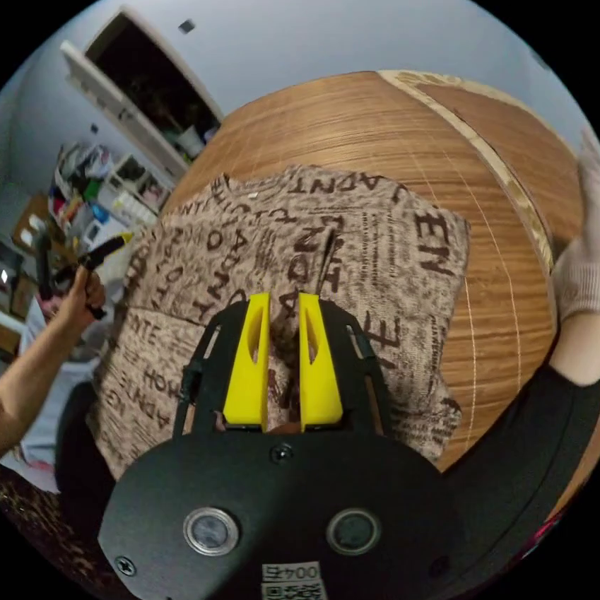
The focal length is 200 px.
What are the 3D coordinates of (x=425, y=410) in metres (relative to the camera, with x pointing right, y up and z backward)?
(0.105, -0.089, -0.129)

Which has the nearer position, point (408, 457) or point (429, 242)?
point (408, 457)

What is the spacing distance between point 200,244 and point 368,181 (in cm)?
28.0

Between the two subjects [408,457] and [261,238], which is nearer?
[408,457]

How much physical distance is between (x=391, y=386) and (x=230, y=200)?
38.5 centimetres

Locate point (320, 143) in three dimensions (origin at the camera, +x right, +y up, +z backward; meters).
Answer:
(0.048, 0.326, -0.340)

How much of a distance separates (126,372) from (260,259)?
0.34 m

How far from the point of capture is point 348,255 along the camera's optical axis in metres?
0.21

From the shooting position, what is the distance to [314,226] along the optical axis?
241 millimetres

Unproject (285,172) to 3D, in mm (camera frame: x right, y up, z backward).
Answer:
(-22, 216, -296)

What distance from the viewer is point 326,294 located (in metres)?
0.20

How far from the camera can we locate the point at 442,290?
15.9 centimetres

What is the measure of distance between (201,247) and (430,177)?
37.8 cm

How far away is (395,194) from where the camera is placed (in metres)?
0.21

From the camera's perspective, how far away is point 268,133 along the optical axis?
17.90 inches

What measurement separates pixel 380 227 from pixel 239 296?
18.5 cm

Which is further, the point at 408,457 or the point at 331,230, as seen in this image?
the point at 331,230

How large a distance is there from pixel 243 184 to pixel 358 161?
0.22 m

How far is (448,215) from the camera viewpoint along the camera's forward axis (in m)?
0.17

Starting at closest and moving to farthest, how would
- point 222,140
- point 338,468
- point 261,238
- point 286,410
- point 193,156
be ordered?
point 338,468
point 286,410
point 261,238
point 222,140
point 193,156

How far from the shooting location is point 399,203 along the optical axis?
207 millimetres

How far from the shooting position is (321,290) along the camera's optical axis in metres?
0.21

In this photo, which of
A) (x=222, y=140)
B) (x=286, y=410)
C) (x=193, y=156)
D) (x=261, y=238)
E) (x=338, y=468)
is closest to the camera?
(x=338, y=468)
